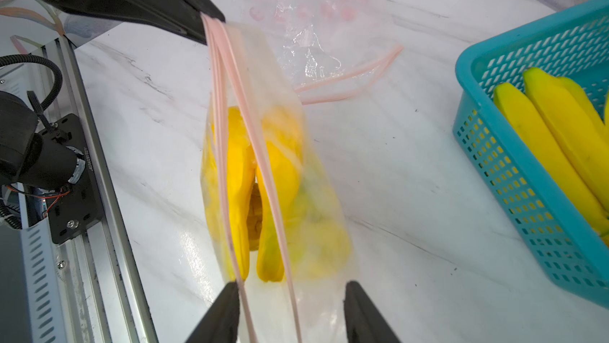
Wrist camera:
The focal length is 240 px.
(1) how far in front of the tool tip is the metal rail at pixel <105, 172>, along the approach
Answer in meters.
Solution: That'd be 0.260 m.
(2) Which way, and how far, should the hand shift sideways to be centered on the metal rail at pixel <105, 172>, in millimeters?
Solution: Should be 288 mm left.
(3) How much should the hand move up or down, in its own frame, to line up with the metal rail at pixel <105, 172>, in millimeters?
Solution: Shift 92 mm down.
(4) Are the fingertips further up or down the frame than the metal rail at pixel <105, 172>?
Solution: The fingertips are further down in the frame.
